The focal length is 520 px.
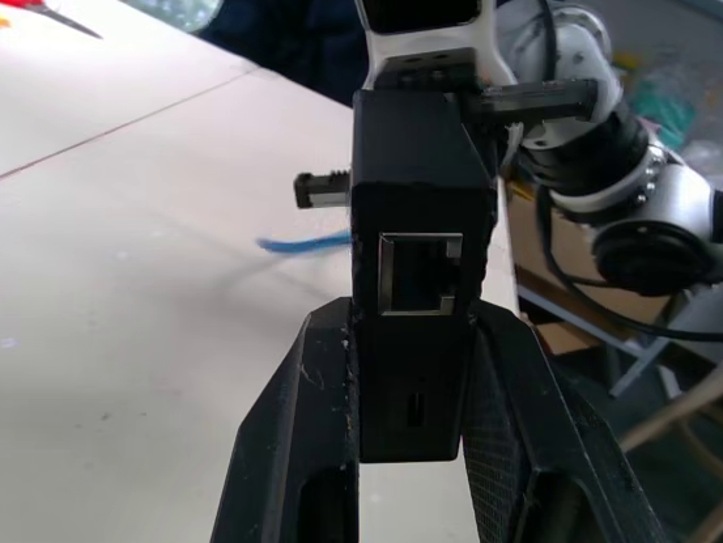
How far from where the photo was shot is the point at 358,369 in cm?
8.5

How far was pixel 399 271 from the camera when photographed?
0.080m

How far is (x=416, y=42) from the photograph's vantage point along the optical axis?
169 mm

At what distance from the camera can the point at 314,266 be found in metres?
0.367

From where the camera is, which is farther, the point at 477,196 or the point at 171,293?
the point at 171,293

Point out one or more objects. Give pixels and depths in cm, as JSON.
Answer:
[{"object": "box", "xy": [416, 217], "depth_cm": 7.7}]

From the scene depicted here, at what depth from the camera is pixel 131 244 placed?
311 millimetres

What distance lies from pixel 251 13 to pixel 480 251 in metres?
0.982

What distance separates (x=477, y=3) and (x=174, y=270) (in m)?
0.226

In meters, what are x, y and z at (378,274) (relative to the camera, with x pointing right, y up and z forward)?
(0.003, 0.000, 0.080)

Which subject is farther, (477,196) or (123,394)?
(123,394)

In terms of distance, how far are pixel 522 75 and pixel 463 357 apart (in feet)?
0.664

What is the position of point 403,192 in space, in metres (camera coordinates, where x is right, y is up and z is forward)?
(0.006, 0.011, 0.076)

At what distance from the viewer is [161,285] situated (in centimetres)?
29.4

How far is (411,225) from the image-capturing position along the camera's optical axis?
7.7 cm

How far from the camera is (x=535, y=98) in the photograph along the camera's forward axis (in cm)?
16.0

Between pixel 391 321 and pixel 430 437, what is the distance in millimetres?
25

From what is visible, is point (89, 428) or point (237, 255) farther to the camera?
point (237, 255)
